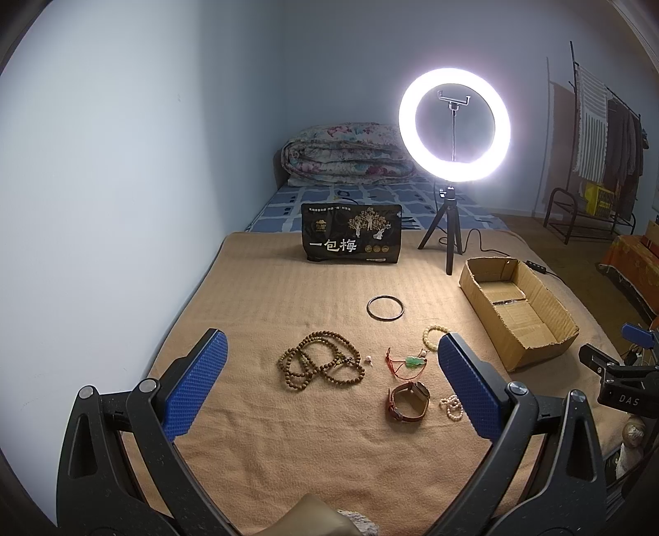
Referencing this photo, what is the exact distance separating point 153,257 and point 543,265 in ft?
3.297

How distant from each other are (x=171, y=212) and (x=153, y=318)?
0.225m

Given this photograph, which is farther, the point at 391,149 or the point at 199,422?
the point at 391,149

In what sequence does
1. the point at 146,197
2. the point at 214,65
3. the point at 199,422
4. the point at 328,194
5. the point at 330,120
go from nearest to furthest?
1. the point at 199,422
2. the point at 146,197
3. the point at 214,65
4. the point at 328,194
5. the point at 330,120

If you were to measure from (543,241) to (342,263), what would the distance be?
1761 millimetres

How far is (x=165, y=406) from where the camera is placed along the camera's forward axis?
5.8 cm

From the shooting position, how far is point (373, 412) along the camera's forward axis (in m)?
0.295

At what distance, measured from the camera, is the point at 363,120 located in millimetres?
1477

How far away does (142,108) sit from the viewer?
0.308 meters

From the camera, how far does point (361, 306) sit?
48.5 centimetres

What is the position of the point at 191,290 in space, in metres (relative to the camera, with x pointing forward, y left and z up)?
(0.532, 0.328, -0.071)

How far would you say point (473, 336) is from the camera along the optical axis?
391 millimetres

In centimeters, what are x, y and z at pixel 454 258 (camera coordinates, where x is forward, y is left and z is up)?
(62.6, -33.5, 0.4)

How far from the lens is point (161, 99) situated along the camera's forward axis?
0.354 meters

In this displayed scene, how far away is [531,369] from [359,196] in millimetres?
979

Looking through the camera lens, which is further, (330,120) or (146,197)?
(330,120)

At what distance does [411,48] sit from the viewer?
3.929ft
